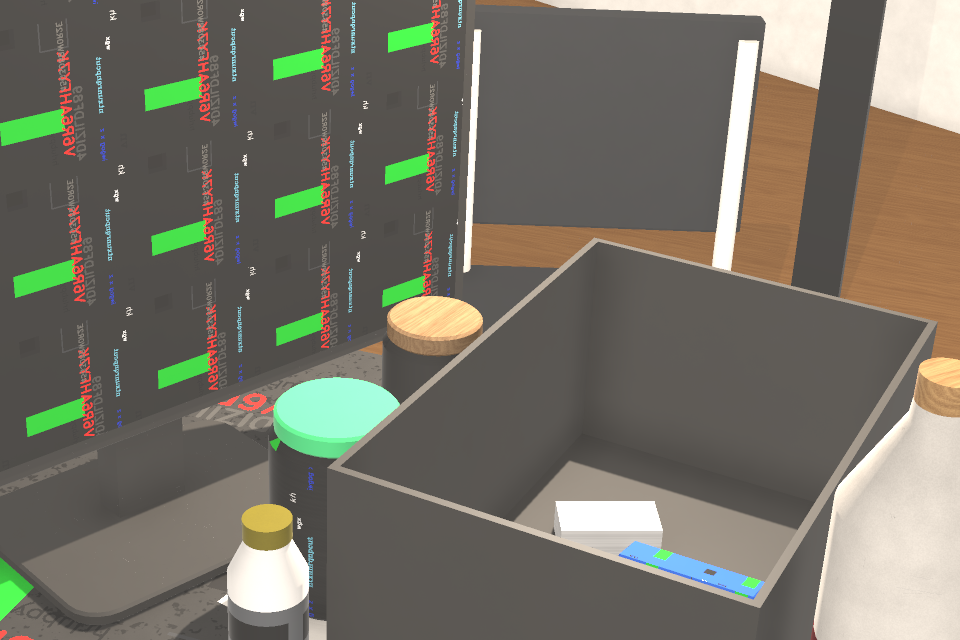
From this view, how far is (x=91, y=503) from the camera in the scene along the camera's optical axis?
1.210m

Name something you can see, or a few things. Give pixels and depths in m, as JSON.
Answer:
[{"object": "block", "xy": [608, 524], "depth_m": 1.190}]

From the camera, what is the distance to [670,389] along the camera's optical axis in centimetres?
128.8

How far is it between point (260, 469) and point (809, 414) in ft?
1.338

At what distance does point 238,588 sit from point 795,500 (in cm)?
46.5

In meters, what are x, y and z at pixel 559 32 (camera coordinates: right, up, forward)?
(0.108, 0.391, 2.303)

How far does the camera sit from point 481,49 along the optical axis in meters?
2.313

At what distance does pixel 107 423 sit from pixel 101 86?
0.237 meters

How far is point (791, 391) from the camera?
1.241 metres

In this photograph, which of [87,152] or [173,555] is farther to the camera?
[173,555]

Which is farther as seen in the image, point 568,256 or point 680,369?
point 568,256

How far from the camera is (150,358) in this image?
114.9 cm

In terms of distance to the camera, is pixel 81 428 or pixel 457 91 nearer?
pixel 81 428

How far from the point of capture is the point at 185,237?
1132mm

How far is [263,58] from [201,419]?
0.342 m

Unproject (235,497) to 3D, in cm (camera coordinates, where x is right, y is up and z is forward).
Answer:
(-17.7, -12.9, 122.6)

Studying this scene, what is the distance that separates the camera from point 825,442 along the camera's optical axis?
4.082ft

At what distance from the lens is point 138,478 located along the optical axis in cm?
119.4
